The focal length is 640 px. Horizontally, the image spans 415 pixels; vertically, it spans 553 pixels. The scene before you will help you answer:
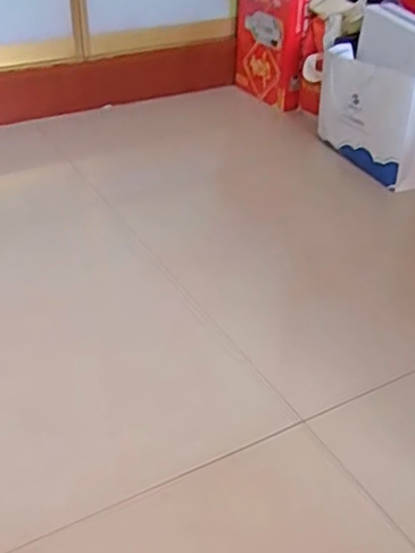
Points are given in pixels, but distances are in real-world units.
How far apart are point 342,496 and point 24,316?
33.61 inches

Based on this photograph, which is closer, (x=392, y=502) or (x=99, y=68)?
(x=392, y=502)

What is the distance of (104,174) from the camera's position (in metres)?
1.725

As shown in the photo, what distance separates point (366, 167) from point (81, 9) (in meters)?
0.908

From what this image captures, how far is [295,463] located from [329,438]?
68mm

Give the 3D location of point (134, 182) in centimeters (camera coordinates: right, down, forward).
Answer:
(-19.8, -25.5, 176.4)

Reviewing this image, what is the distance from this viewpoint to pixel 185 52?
172.5 cm

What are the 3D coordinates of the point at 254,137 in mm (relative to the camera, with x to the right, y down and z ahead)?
(129, -381, 1801)

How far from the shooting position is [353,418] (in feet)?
3.169

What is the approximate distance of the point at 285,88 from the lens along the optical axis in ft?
5.873

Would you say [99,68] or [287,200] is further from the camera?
[287,200]

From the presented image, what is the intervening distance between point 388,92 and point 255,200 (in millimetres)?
515

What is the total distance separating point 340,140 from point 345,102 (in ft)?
0.295

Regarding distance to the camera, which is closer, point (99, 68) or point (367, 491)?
point (367, 491)

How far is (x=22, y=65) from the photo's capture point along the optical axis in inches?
58.49

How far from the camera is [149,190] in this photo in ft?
5.864

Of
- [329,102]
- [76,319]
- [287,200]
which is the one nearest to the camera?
[76,319]

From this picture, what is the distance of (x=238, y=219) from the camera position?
1.844 metres

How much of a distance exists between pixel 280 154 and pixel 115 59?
20.03 inches

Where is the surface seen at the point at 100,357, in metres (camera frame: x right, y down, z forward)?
(-0.240, 0.182, 1.432)

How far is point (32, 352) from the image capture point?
143.6 centimetres

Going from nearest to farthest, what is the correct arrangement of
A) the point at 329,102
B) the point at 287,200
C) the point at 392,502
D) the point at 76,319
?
the point at 392,502, the point at 76,319, the point at 329,102, the point at 287,200

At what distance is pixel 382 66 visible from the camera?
1.426 metres
